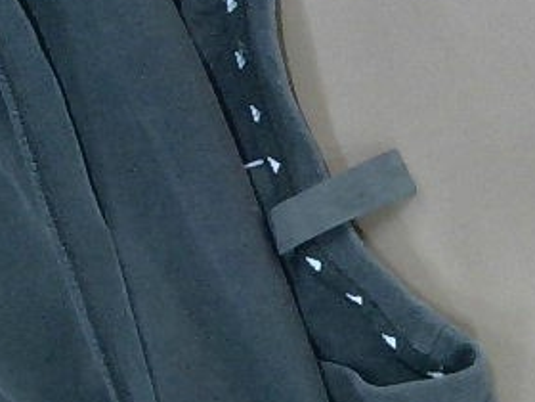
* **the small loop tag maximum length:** 5.2 cm.
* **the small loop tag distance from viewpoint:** 30.3 cm.
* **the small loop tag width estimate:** 1.6 cm.
